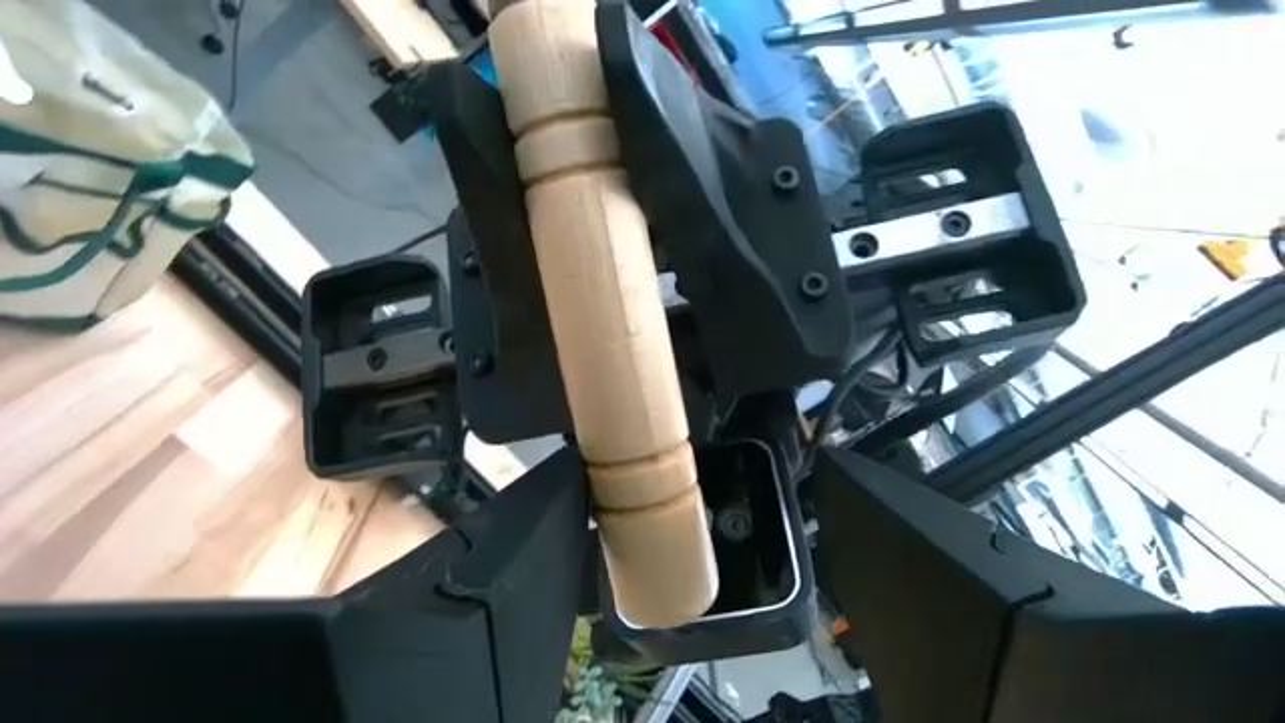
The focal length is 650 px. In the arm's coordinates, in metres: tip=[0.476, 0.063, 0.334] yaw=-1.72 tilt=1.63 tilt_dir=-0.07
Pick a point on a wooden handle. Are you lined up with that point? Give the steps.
Wooden handle: pixel (591, 239)
Spot straight below the gripper: below the picture
Error right in the picture: about -0.043 m
Error up in the picture: about -0.009 m (as if seen from straight overhead; perspective puts the point's pixel above the landing spot)
Picture right, in the arm's axes = (cos(yaw), sin(yaw)) = (cos(-1.72), sin(-1.72)) = (-0.149, -0.989)
Picture up, in the arm's axes = (-sin(yaw), cos(yaw)) = (0.989, -0.149)
Move = error right * picture right + error up * picture up = -0.043 * (-0.149, -0.989) + (-0.009) * (0.989, -0.149) = (-0.002, 0.044) m
Target = tip + move = (0.476, 0.063) + (-0.002, 0.044) = (0.474, 0.107) m
Distance to move = sqrt((-0.002)^2 + 0.044^2) = 0.044 m
Lined up (within 0.02 m)? 0.044 >= 0.02, so no
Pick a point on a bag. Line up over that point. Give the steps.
Bag: pixel (127, 163)
Spot straight below the gripper: below the picture
Error right in the picture: about -0.217 m
Error up in the picture: about 0.236 m
Picture right, in the arm's axes = (cos(yaw), sin(yaw)) = (cos(-1.72), sin(-1.72)) = (-0.149, -0.989)
Picture up, in the arm's axes = (-sin(yaw), cos(yaw)) = (0.989, -0.149)
Move = error right * picture right + error up * picture up = -0.217 * (-0.149, -0.989) + 0.236 * (0.989, -0.149) = (0.266, 0.179) m
Target = tip + move = (0.476, 0.063) + (0.266, 0.179) = (0.742, 0.242) m
Distance to move = sqrt(0.266^2 + 0.179^2) = 0.321 m
Lined up before moving (within 0.02 m)? 0.321 >= 0.02, so no
